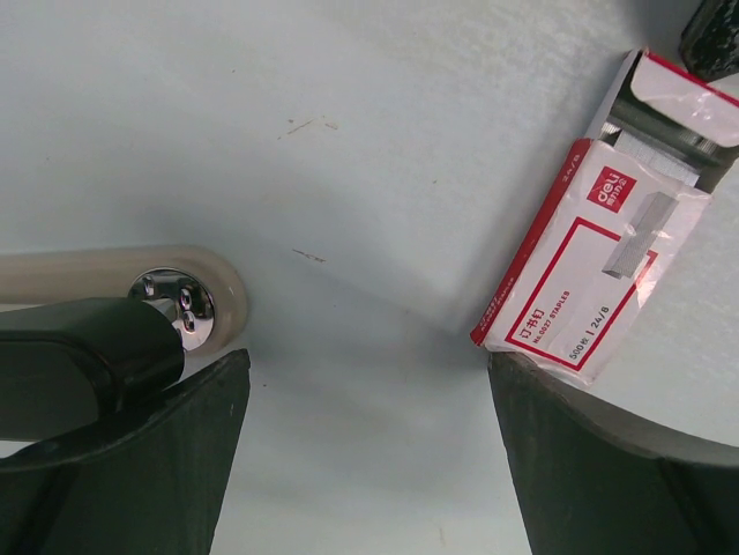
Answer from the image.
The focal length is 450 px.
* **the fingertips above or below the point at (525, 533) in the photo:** above
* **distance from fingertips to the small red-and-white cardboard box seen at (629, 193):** 9 cm
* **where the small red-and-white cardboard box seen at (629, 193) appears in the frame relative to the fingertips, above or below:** above
